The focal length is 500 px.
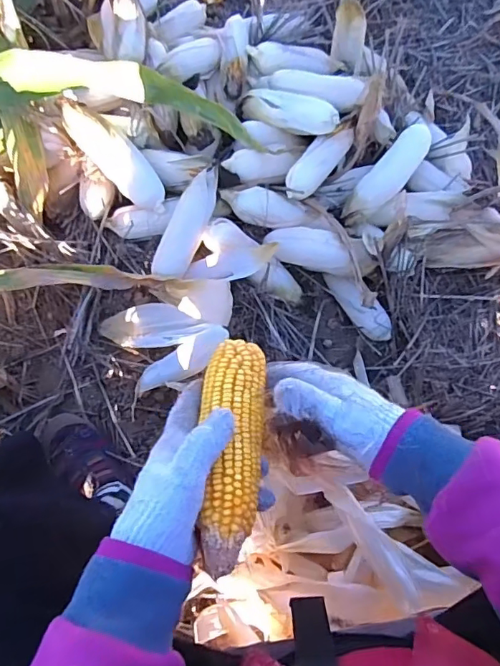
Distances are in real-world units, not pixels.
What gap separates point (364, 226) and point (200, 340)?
0.368 m

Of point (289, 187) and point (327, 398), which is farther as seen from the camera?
point (289, 187)

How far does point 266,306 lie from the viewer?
33.93 inches

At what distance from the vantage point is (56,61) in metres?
0.808

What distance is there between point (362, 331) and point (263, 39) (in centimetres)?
62.4

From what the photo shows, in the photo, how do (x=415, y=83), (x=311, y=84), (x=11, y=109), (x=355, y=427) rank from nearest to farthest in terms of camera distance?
1. (x=355, y=427)
2. (x=11, y=109)
3. (x=311, y=84)
4. (x=415, y=83)

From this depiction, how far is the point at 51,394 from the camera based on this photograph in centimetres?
81.9

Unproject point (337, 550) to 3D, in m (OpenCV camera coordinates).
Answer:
(0.112, 0.280, 0.643)

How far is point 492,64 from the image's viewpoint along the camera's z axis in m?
1.068

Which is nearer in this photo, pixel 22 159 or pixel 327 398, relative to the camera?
pixel 327 398

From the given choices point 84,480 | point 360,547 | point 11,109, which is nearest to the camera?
point 360,547

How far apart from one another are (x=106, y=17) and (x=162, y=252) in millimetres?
440

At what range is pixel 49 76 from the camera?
812mm

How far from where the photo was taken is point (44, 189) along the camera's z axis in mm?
841

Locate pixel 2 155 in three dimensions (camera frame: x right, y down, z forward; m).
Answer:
(-0.415, -0.299, 0.836)

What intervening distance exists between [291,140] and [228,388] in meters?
0.636

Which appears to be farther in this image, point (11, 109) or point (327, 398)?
point (11, 109)

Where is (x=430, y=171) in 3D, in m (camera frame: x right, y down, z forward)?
(0.339, -0.304, 0.937)

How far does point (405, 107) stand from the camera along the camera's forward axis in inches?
38.80

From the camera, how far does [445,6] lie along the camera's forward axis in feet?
3.695

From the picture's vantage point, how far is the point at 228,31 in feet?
3.111

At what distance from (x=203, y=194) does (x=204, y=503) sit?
58.5 cm

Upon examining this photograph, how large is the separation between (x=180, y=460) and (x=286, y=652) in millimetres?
189
